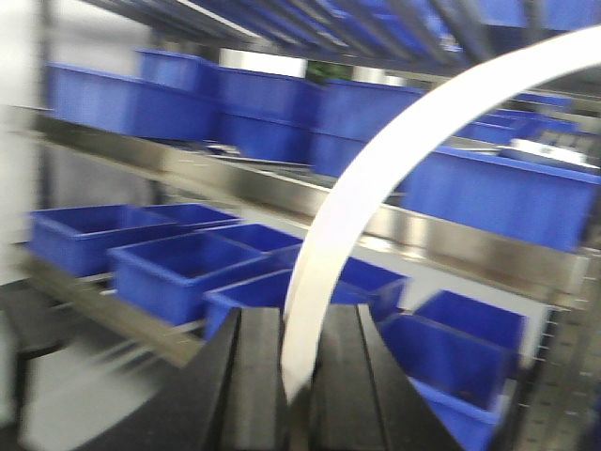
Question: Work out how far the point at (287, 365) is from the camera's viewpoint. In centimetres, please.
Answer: 9.3 centimetres

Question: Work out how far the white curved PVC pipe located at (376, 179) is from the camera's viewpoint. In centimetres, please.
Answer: 9.4 centimetres

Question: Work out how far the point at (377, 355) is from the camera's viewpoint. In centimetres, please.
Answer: 8.9 centimetres

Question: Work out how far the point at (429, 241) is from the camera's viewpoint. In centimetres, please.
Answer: 98.5 centimetres

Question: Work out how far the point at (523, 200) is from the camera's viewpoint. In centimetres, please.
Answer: 91.0 centimetres

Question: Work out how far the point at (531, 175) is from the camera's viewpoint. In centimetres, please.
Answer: 89.6 centimetres

